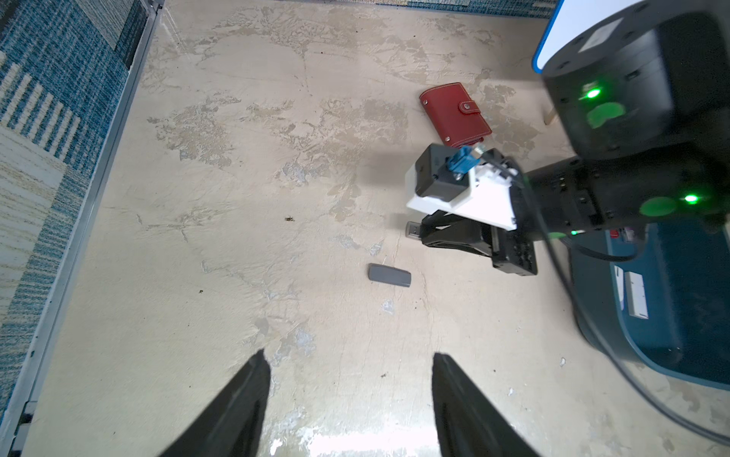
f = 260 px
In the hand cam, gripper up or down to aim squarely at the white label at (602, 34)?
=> Up.
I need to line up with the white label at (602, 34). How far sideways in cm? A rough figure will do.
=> Right by 13 cm.
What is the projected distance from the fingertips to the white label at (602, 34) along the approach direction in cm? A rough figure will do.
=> 11 cm.
